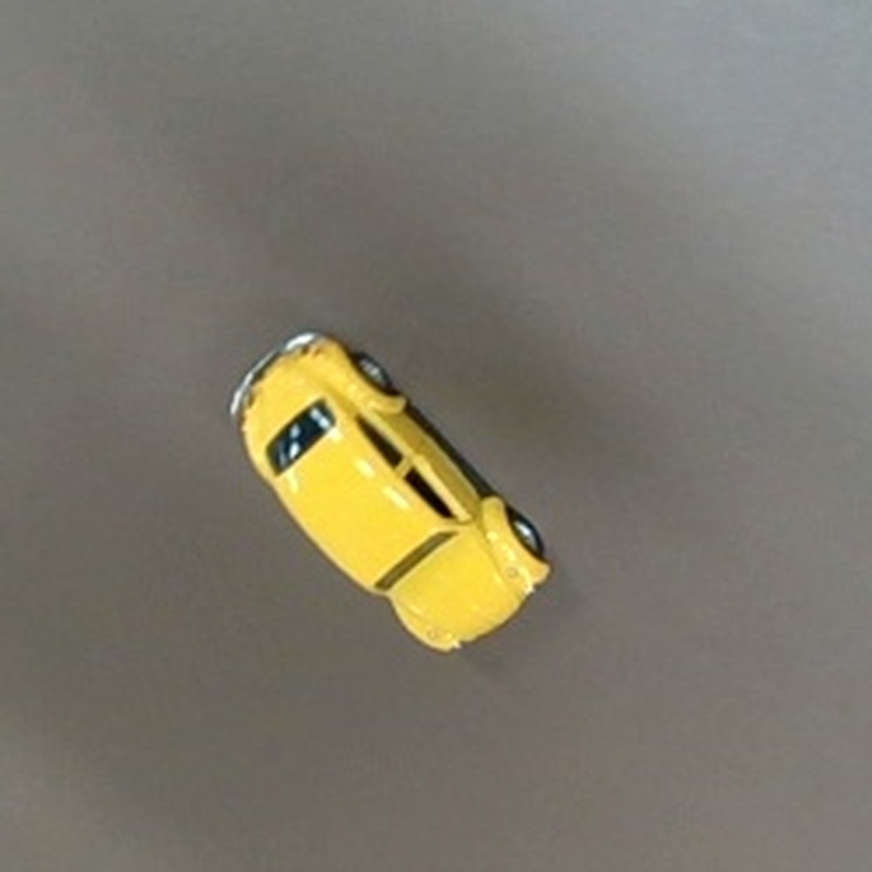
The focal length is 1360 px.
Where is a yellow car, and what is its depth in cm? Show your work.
Position in the image: (404, 516)
Edge pixels: (260, 362), (506, 621)
Apparent size = √((506 - 260)² + (621 - 362)²) = 357 px
Actual size ≈ 10.7 cm
Distance = focal length × actual size / apparent size = 1360 × 10.7 / 357 = 40.8 cm
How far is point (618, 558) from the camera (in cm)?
42.2
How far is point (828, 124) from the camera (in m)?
0.372
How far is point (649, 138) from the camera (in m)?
0.381
